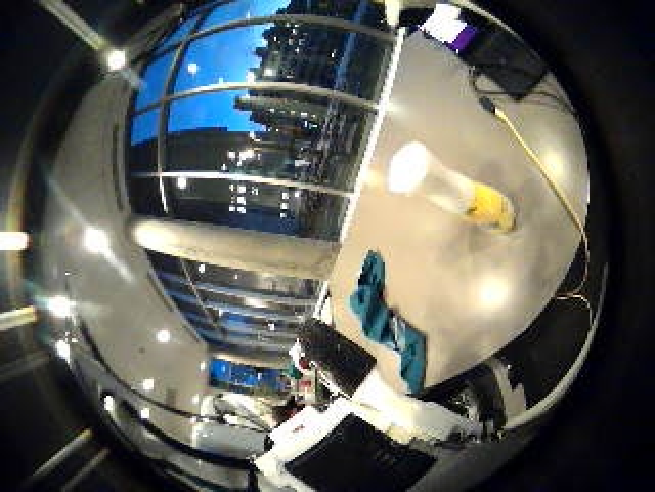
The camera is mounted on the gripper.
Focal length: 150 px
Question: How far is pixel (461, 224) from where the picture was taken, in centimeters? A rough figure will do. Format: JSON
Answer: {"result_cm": 28}

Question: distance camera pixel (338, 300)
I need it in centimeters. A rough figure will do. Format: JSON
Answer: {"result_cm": 103}

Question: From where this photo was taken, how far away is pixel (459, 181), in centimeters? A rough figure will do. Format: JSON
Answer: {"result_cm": 14}

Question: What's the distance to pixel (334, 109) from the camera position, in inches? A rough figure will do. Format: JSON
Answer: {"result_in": 67}

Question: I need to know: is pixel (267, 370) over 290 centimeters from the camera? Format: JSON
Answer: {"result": true}

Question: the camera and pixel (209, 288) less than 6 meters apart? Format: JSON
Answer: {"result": true}

